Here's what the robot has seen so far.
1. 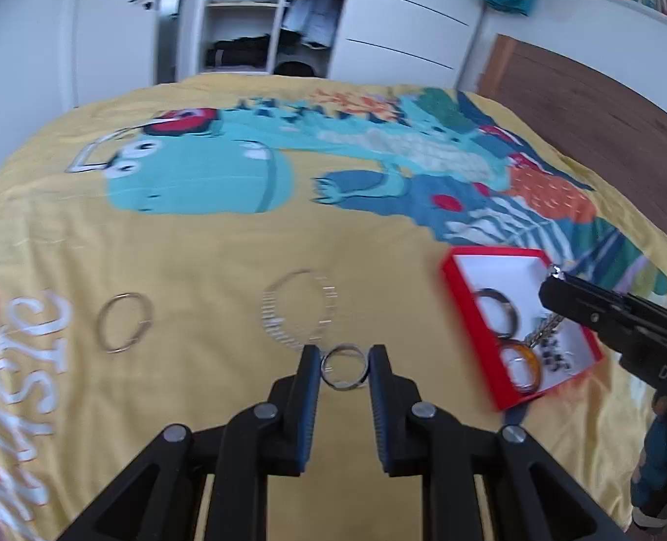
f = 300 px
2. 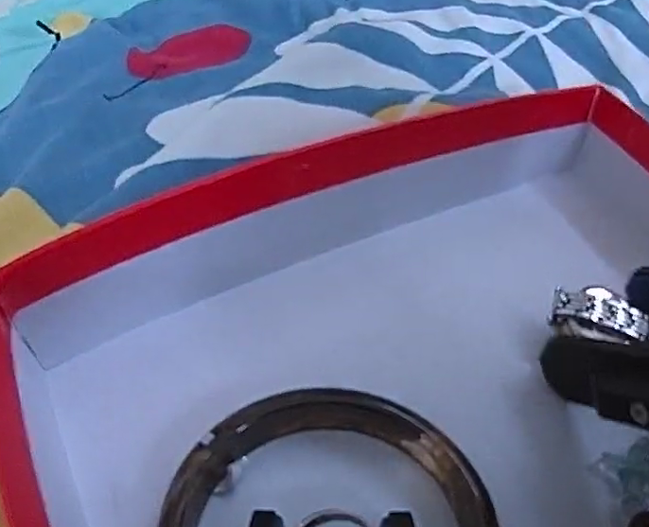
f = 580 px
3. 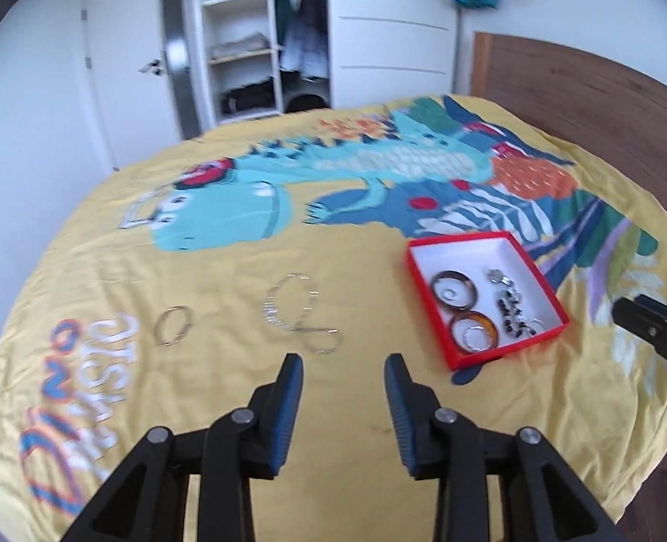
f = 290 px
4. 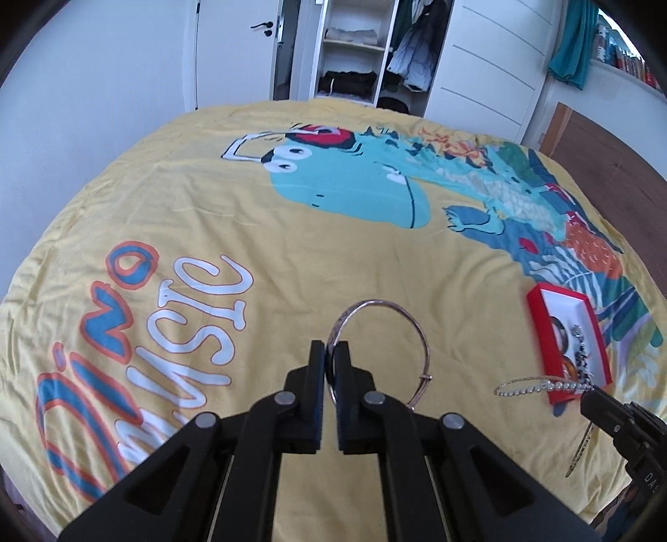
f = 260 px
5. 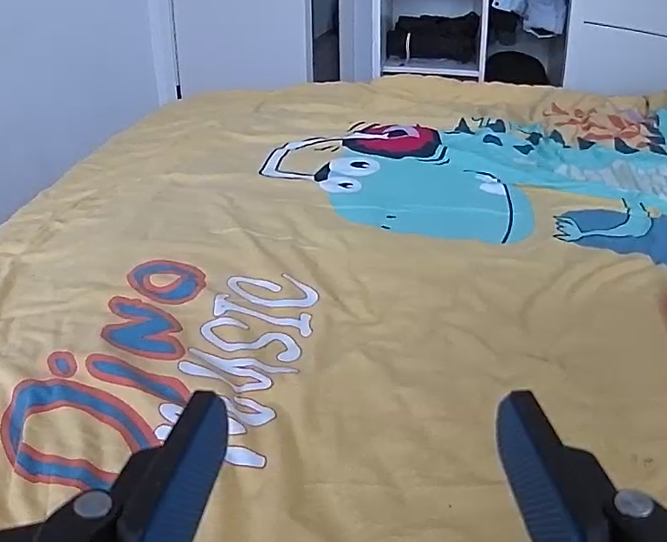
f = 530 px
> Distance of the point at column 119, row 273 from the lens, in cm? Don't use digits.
sixty-six centimetres
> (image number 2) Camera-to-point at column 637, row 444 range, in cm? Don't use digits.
thirteen centimetres
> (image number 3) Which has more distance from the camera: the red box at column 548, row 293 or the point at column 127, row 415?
the red box at column 548, row 293
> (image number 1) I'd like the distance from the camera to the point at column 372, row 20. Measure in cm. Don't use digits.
one hundred four centimetres
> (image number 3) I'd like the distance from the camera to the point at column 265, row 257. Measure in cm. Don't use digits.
forty-seven centimetres
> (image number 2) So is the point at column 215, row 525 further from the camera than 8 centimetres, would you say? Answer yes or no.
yes
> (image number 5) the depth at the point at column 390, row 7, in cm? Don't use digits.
one hundred eighty-five centimetres
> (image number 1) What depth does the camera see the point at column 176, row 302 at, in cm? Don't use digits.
twenty-seven centimetres
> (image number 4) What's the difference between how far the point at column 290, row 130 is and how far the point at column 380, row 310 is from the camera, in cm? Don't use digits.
thirty-three centimetres
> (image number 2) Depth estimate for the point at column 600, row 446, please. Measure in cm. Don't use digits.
thirteen centimetres
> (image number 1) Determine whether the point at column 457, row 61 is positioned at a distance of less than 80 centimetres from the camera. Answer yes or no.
no
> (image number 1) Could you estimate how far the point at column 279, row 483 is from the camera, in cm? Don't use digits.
eighteen centimetres
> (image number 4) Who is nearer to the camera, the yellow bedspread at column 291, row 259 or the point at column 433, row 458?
the point at column 433, row 458
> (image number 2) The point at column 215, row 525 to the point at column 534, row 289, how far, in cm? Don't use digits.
eleven centimetres
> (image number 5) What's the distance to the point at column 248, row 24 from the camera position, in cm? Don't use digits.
two hundred five centimetres
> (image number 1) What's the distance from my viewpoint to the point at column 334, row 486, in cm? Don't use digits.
nineteen centimetres
